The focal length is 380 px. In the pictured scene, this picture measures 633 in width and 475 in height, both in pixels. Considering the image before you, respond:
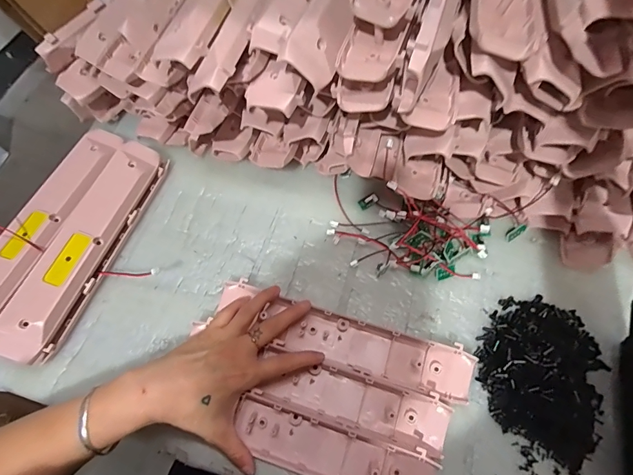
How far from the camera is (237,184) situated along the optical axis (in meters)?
0.503

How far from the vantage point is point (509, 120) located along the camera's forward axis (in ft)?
1.373

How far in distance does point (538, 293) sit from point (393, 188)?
20.8cm

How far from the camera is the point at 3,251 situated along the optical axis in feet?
1.318

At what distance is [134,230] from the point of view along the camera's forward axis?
0.467 metres

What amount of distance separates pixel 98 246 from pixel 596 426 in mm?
557

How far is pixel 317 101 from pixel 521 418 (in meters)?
0.389

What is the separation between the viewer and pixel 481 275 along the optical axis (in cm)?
45.1

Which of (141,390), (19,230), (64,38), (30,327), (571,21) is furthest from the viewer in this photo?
(64,38)

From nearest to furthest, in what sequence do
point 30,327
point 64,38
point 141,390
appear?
point 141,390 → point 30,327 → point 64,38

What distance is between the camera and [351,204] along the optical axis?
48.9 cm

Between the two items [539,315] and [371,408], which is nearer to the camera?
[371,408]

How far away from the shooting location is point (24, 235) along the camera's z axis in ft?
1.351

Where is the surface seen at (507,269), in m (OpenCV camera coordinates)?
(0.227, 0.038, 0.454)

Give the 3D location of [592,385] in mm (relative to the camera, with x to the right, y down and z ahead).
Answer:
(282, 151, 391)

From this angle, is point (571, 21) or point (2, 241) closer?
point (571, 21)

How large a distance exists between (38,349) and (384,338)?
1.166ft

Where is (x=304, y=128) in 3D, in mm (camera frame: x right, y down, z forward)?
(-14, -125, 429)

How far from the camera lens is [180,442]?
36.9 centimetres

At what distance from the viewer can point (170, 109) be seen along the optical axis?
44.3 centimetres

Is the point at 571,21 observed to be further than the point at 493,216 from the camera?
No

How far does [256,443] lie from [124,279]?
0.237m

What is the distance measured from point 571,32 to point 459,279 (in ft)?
0.861
